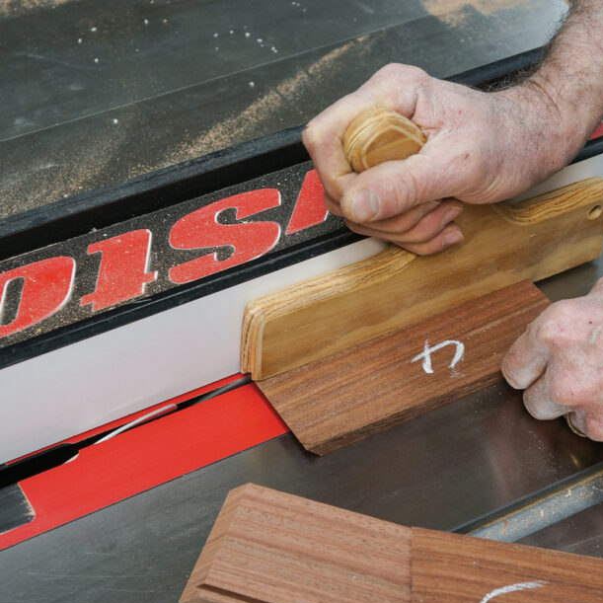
What distance separates the dark walnut board near <403, 370> from the camera, in cm? Answer in a sentence.
The distance from the camera to the dark walnut board near <403, 370> comes out to 79.3 cm.
